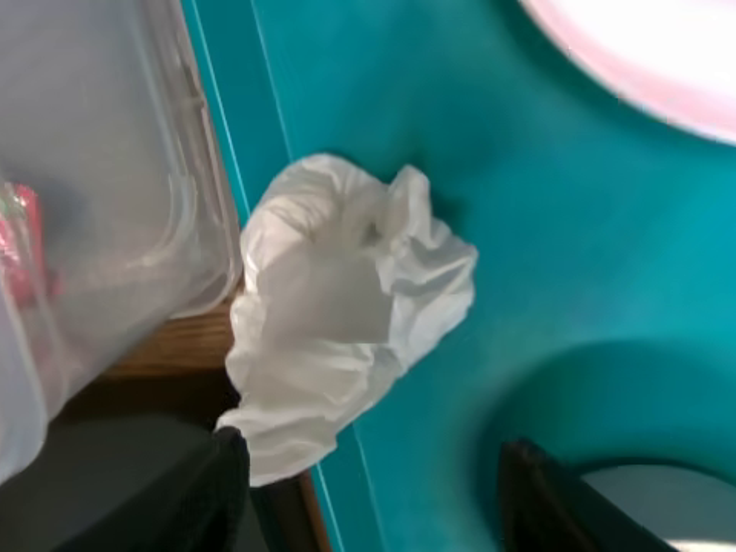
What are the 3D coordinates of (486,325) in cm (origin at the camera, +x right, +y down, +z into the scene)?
(4.0, 1.7, 16.6)

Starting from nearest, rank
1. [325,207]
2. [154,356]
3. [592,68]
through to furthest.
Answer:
[592,68] → [325,207] → [154,356]

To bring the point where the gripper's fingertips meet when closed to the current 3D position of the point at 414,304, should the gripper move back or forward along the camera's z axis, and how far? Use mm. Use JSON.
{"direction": "forward", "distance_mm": 45}

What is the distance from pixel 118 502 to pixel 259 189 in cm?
17.1

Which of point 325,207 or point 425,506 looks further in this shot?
point 425,506

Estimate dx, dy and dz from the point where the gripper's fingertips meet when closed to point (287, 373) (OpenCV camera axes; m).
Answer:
(-0.020, -0.010, 0.025)

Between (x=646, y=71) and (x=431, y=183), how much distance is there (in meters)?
0.064

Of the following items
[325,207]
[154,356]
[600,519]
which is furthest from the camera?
[154,356]

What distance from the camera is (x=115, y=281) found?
192mm

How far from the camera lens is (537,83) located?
0.141 meters

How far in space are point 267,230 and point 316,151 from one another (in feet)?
0.142

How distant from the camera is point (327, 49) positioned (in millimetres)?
151

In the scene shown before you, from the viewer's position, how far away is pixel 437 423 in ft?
0.596

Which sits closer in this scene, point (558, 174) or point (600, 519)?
point (600, 519)

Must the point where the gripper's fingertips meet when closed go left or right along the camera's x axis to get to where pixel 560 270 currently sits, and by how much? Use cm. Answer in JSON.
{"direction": "right", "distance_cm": 6.0}

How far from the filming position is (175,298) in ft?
0.615

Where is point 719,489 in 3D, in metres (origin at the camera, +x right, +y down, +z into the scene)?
(0.111, 0.067, 0.153)

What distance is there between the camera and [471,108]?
0.147 m

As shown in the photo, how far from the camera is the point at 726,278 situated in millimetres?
145

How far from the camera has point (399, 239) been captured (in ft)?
0.451

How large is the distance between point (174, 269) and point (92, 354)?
5.7cm

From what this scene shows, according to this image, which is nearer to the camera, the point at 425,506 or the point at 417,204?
the point at 417,204

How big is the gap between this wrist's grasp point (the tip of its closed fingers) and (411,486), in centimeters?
11.0

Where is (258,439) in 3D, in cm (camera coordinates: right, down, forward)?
(-2.6, 3.8, 11.7)

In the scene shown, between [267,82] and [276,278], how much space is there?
6.9 centimetres

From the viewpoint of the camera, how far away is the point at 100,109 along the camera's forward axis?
17.2cm

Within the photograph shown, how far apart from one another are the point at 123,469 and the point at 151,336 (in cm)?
7.1
